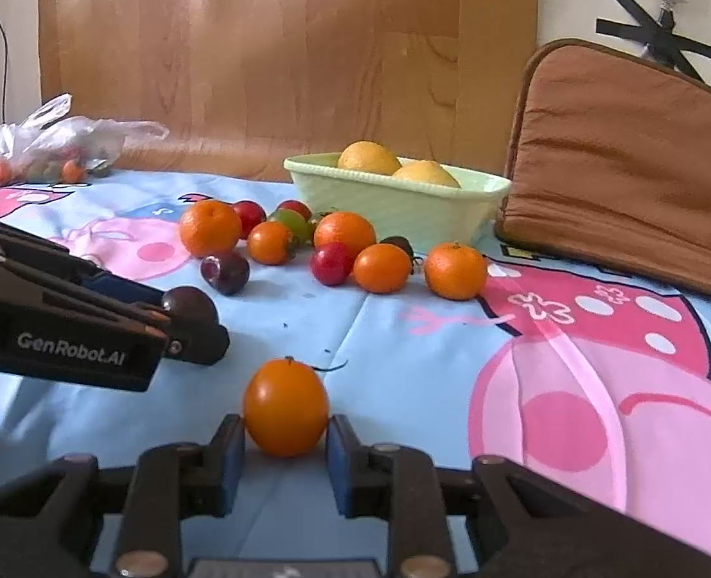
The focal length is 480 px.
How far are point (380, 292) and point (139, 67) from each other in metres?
0.560

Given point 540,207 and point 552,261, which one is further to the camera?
point 540,207

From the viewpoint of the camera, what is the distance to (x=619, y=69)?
0.439m

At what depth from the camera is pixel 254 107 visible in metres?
0.583

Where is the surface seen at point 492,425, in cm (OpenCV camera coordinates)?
(5.6, 5.3, 18.0)

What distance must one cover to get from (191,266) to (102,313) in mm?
174

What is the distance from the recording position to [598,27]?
0.441 metres

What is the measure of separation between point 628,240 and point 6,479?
1.839 feet

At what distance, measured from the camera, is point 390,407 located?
185 mm

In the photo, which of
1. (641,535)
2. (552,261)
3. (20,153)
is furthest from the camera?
(20,153)

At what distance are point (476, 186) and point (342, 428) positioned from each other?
1.250 feet

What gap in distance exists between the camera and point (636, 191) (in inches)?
18.87

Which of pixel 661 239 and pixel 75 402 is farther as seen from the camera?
pixel 661 239

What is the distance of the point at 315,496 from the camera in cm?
14.1

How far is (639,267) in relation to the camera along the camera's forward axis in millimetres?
359

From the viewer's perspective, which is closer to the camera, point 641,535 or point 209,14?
point 641,535

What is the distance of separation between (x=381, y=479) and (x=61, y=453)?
0.116m

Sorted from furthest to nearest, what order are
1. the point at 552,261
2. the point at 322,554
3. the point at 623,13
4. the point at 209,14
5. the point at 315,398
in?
the point at 209,14 > the point at 623,13 > the point at 552,261 > the point at 315,398 > the point at 322,554

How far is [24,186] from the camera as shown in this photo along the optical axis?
1.601ft

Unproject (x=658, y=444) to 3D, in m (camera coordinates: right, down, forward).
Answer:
(0.135, 0.064, 0.171)

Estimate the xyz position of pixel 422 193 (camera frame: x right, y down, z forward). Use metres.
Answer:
(0.047, -0.065, 0.322)

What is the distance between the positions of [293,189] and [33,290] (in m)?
0.429

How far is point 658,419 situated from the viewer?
0.186 metres
